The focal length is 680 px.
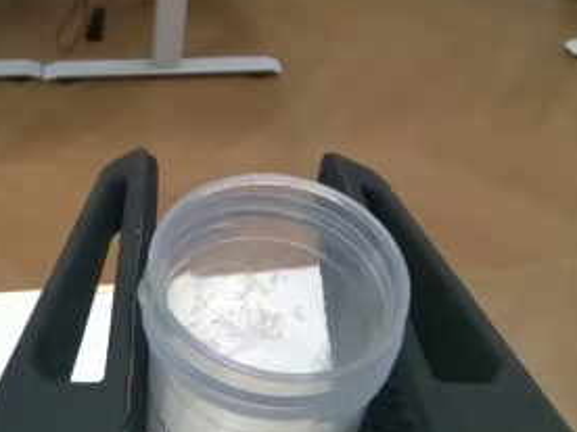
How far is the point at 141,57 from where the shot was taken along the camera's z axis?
1698 millimetres

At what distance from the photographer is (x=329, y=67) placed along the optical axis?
1.815 metres

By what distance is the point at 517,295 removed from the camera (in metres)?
1.374

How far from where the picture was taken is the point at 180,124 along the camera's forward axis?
1.548 m

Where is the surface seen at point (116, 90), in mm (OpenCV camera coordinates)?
(-417, -303, 1592)

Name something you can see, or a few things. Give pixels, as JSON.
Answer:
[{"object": "empty-looking clear tube", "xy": [264, 337]}]

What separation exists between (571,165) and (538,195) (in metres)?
0.164

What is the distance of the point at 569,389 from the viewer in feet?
4.073

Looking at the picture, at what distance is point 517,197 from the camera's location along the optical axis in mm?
1585

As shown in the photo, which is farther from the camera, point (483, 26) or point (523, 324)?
point (483, 26)

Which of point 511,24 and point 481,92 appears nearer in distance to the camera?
point 481,92

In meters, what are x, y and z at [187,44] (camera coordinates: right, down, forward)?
(-0.272, -0.456, 1.781)

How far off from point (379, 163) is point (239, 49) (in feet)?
1.706

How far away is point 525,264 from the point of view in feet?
4.725

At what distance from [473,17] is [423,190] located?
85.2 centimetres

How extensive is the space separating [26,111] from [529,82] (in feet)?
4.337

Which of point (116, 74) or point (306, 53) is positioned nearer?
point (116, 74)

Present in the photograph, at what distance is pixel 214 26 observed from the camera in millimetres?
1863
